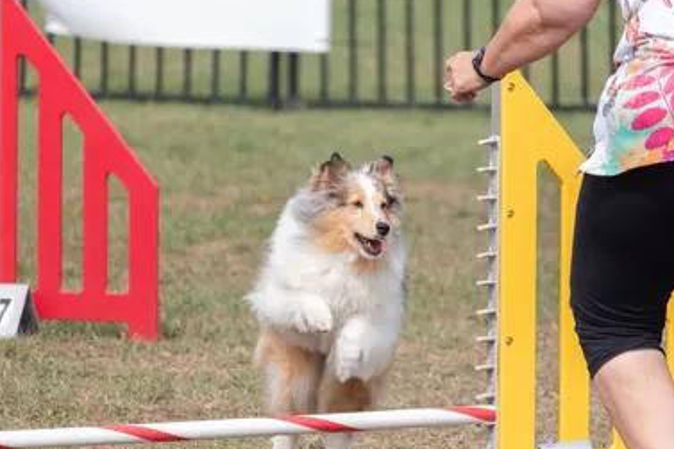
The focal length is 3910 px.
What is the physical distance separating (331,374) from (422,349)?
4.21 meters

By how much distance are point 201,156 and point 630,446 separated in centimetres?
1571

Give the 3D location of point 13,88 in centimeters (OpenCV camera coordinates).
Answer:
(-133, -56, 1604)

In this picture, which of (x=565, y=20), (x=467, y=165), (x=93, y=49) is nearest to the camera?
(x=565, y=20)

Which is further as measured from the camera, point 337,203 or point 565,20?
point 337,203

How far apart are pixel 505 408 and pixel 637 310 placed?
1.52 m

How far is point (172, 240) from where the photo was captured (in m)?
20.4

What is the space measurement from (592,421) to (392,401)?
3.13ft

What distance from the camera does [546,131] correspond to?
10.4 meters

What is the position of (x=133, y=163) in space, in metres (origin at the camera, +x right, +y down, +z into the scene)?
(-0.83, -0.25, 15.98)

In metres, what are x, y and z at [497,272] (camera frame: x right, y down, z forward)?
(0.43, 0.13, 10.42)

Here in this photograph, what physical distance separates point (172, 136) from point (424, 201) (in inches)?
143

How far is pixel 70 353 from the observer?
1528 cm

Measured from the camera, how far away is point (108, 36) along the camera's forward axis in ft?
83.4

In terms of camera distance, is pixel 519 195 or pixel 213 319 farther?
pixel 213 319

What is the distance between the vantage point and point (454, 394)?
46.9ft

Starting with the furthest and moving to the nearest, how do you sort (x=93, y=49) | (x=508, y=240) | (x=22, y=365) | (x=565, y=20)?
1. (x=93, y=49)
2. (x=22, y=365)
3. (x=508, y=240)
4. (x=565, y=20)

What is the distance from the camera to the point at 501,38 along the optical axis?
902 cm

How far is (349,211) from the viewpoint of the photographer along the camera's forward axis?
11.9m

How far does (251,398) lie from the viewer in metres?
13.8

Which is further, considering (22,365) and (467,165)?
(467,165)

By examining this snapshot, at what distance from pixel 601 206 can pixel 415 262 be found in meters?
10.7

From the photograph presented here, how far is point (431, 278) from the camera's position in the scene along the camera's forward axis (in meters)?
18.8
